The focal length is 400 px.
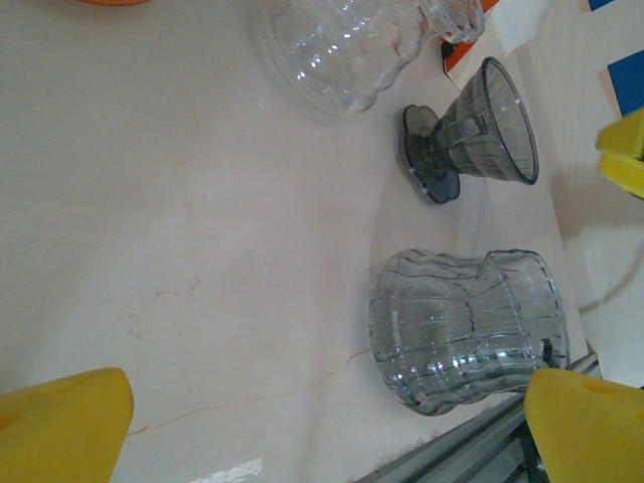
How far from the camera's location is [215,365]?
0.17m

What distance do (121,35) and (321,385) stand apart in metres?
0.20

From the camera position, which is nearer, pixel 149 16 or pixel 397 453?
pixel 149 16

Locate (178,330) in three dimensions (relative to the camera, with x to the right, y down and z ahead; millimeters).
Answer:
(-60, 38, 165)

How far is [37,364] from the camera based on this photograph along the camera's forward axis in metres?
0.13

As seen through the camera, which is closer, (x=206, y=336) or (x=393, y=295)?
(x=206, y=336)

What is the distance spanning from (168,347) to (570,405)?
139mm

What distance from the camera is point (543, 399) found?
0.09 meters

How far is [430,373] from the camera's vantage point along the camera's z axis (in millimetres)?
219

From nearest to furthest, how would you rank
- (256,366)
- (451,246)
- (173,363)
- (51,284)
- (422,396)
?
1. (51,284)
2. (173,363)
3. (256,366)
4. (422,396)
5. (451,246)

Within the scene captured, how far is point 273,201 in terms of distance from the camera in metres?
0.22

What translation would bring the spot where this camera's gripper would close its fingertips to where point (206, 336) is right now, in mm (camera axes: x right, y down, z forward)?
(-52, 7, 80)

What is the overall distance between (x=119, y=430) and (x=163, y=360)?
70 millimetres

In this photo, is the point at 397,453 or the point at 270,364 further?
the point at 397,453

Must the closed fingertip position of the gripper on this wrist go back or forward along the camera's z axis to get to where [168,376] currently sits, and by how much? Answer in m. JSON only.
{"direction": "forward", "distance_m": 0.064}

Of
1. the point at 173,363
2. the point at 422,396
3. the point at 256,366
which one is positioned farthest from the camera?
the point at 422,396

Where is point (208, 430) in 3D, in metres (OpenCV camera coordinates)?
(-0.048, 0.079, 0.165)

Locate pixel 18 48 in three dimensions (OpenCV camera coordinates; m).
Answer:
(-0.113, -0.071, 0.145)

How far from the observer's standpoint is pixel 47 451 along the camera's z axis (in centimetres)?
6.8

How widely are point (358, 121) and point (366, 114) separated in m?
0.02

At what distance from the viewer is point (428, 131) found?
0.35 metres

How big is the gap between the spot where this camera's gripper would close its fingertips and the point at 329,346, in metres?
0.14

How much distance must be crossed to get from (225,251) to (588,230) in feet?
2.42

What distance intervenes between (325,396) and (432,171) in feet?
0.70

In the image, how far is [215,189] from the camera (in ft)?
0.64

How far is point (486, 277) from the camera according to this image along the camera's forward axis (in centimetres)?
20.5

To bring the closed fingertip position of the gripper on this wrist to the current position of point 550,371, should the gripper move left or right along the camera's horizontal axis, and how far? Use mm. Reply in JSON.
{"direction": "right", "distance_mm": 49}
